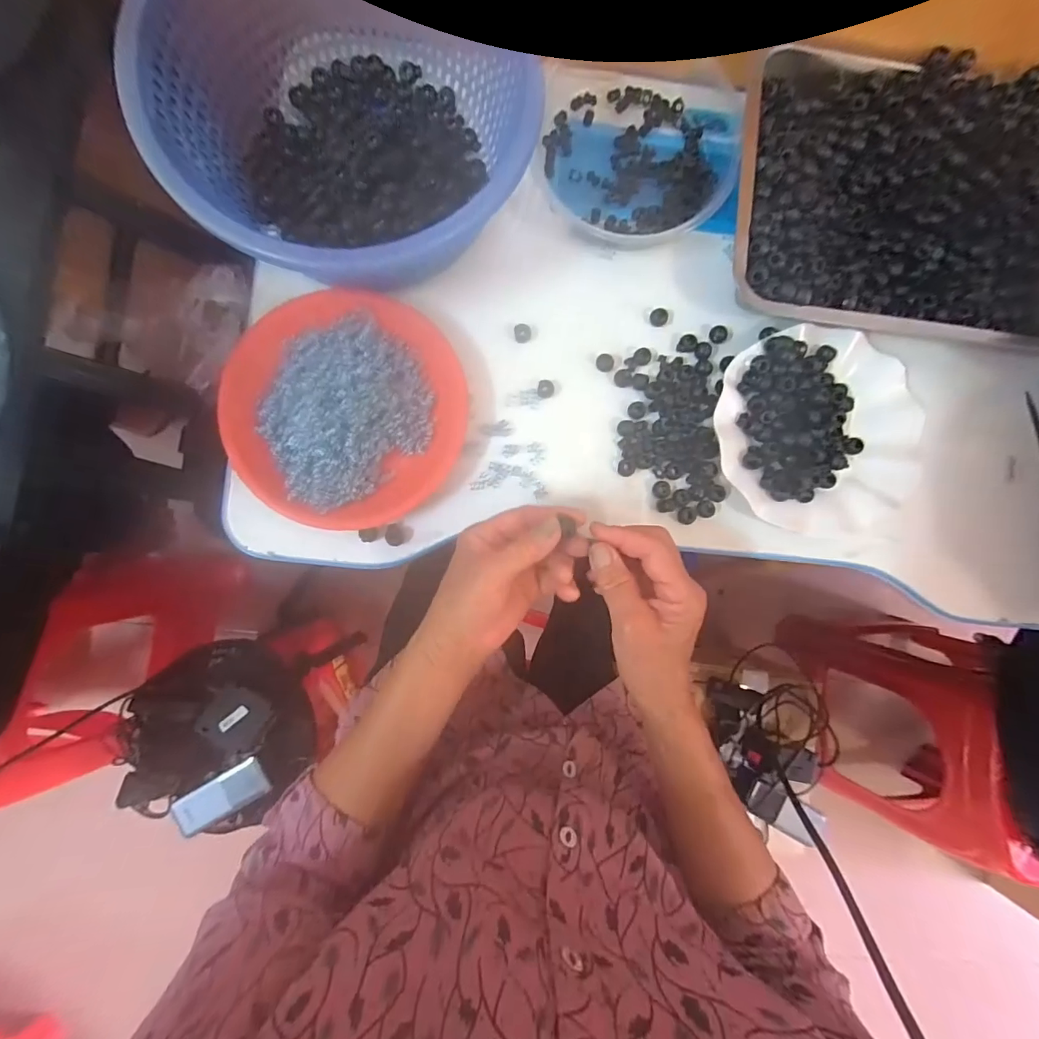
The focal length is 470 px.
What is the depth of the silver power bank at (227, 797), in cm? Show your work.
Edges: (175, 824), (265, 773)
Physical size ≈ 14.3 cm
Size in the image = sqrt((265 - 175)^2 + (824 - 773)^2) = 103 px
Depth = focal length * physical size / size in the image = 470 * 14.3 / 103 = 65.3 cm
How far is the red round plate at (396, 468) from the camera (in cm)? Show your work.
Edges: (216, 409), (469, 409)
Physical size ≈ 21.0 cm
Size in the image = 469 - 216 = 253 px
Depth = focal length * physical size / size in the image = 470 * 21.0 / 253 = 39.0 cm
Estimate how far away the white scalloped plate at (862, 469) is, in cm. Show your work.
Edges: (814, 325), (814, 536)
Physical size ≈ 18.7 cm
Size in the image = 536 - 325 = 211 px
Depth = focal length * physical size / size in the image = 470 * 18.7 / 211 = 41.7 cm
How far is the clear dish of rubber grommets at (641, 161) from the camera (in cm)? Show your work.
Edges: (541, 161), (739, 161)
Physical size ≈ 17.6 cm
Size in the image = 739 - 541 = 198 px
Depth = focal length * physical size / size in the image = 470 * 17.6 / 198 = 41.8 cm
